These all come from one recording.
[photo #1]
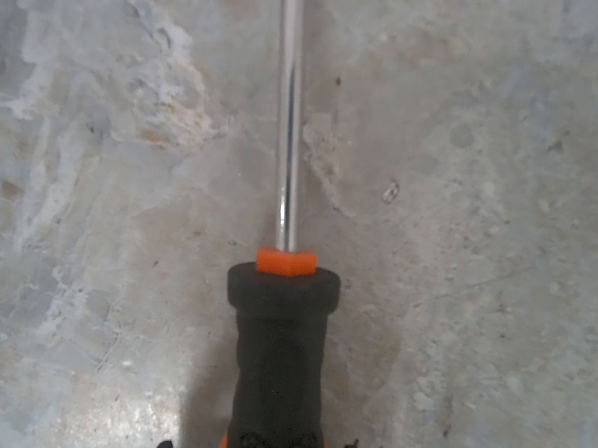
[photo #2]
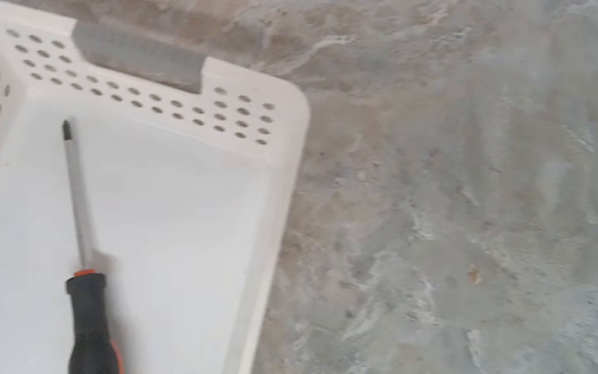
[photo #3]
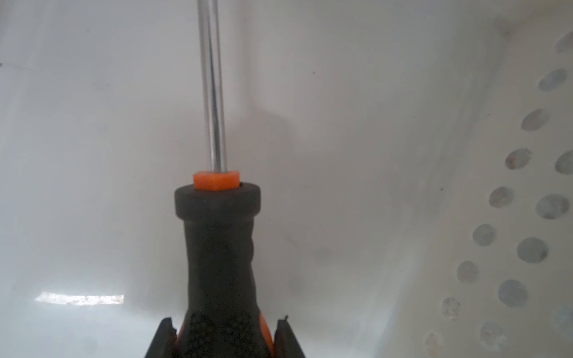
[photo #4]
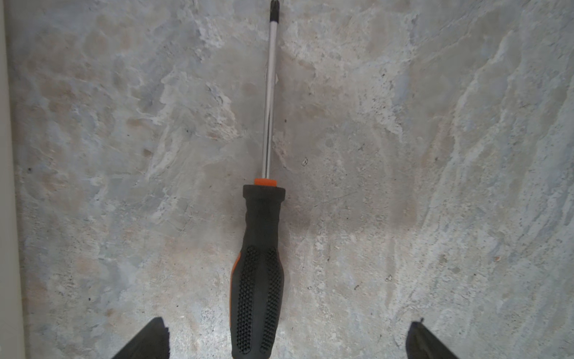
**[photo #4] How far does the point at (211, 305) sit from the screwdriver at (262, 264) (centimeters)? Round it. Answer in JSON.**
{"result_cm": 5}

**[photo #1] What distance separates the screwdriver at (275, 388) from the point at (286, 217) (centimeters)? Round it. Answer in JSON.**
{"result_cm": 4}

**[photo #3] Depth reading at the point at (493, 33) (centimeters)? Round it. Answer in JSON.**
{"result_cm": 13}

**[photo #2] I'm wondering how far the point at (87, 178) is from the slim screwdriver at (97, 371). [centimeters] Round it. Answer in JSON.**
{"result_cm": 12}

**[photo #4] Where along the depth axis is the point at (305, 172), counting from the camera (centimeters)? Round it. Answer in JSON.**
{"result_cm": 16}

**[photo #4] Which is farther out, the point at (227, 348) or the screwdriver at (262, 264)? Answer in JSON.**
{"result": "point at (227, 348)"}

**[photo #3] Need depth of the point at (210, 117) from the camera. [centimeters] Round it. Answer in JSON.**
{"result_cm": 8}

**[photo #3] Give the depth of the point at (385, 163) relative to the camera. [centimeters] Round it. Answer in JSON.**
{"result_cm": 13}

